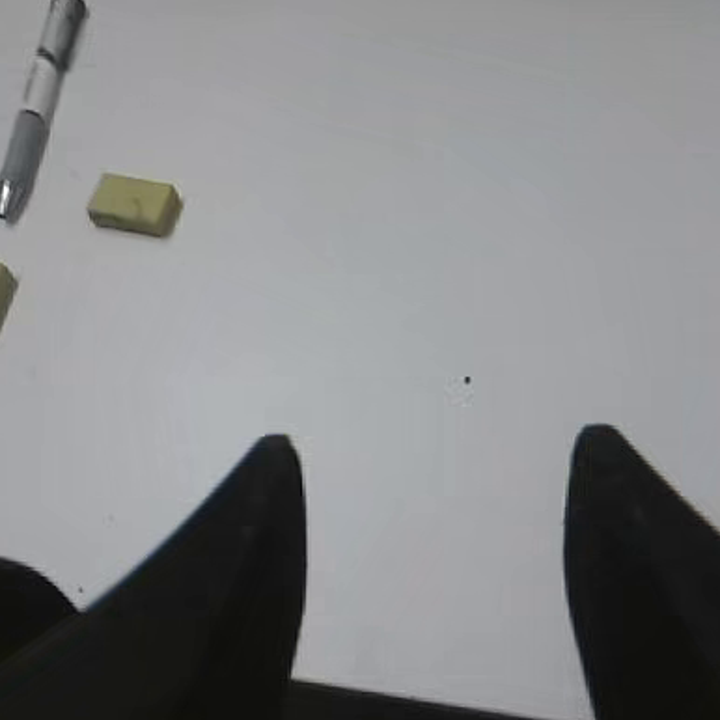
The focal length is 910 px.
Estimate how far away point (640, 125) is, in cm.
41.9
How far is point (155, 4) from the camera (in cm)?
45.6
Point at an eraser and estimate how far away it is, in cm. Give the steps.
Location: (137, 204)
Opposite edges: (130, 233), (140, 179)
Size in pixels = sqrt((140 - 130)^2 + (233 - 179)^2) = 55 px
True size: about 2.3 cm
Depth = focal length * true size / size in pixels = 910 * 2.3 / 55 = 38.1 cm
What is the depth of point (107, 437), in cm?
34.5
